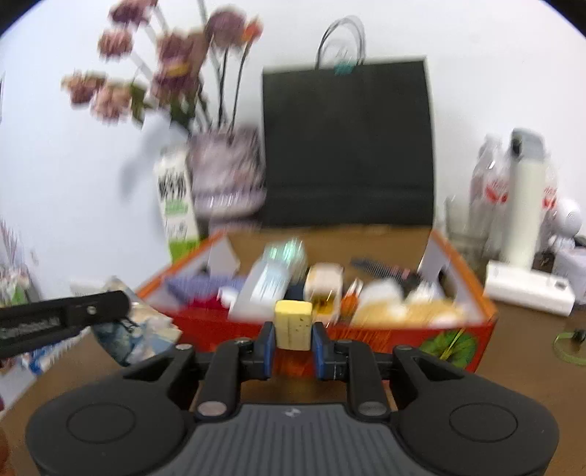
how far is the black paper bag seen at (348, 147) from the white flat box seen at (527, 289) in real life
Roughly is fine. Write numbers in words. thirty-two centimetres
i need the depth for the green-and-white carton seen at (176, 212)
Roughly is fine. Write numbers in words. forty-eight centimetres
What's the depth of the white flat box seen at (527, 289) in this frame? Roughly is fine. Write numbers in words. twenty-six centimetres
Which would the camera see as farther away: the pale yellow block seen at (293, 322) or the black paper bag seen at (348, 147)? the black paper bag
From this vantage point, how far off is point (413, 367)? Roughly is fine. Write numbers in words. seven centimetres
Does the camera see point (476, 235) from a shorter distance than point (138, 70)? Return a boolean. true
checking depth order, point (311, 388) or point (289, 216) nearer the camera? point (311, 388)
